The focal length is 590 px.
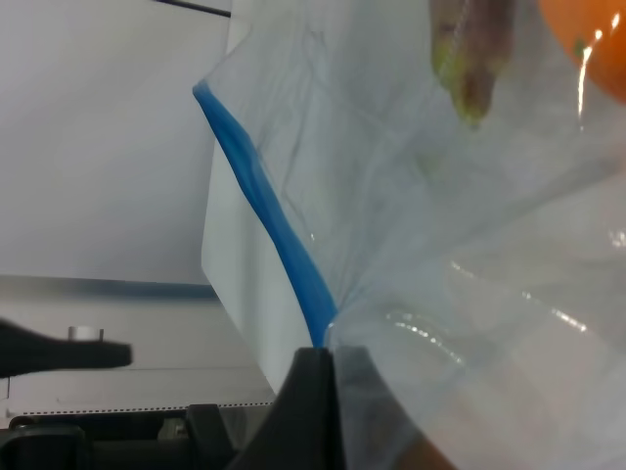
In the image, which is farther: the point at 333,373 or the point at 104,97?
the point at 104,97

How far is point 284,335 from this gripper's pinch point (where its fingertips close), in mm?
387

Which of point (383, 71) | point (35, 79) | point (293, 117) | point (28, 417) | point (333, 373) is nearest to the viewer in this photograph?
point (333, 373)

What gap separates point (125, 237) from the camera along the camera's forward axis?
80.1cm

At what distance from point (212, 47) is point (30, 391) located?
937mm

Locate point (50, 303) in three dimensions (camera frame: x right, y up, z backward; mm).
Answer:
(-538, -132, -1229)

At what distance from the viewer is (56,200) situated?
75.9 centimetres

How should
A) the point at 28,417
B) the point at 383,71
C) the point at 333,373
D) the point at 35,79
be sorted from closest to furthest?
1. the point at 333,373
2. the point at 383,71
3. the point at 35,79
4. the point at 28,417

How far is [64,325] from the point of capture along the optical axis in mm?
1261

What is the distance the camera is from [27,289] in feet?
3.958

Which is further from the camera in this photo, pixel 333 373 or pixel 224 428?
pixel 224 428

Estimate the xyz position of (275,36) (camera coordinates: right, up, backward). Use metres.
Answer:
(-0.035, 0.199, -0.583)

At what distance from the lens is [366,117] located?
398 millimetres

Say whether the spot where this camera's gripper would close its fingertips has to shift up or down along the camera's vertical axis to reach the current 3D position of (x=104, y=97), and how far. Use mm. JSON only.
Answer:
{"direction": "up", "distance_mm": 205}

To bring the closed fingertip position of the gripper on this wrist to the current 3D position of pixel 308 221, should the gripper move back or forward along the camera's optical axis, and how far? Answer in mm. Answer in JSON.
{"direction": "forward", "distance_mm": 340}

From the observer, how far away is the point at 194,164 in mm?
792

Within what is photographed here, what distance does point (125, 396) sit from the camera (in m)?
1.357

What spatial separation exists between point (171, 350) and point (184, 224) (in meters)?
0.605

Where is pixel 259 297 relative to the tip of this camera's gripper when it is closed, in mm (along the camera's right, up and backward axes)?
(-54, -26, -449)

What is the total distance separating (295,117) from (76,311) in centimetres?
92.9

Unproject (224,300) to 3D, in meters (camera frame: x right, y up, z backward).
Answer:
(-0.100, -0.071, -0.681)

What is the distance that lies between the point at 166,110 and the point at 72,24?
0.141m

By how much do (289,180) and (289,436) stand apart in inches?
16.64

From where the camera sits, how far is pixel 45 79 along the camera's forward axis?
709 mm

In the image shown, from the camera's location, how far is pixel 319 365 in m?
0.106

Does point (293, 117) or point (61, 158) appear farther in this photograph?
point (61, 158)

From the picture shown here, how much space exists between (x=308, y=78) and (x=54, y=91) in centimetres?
38.3
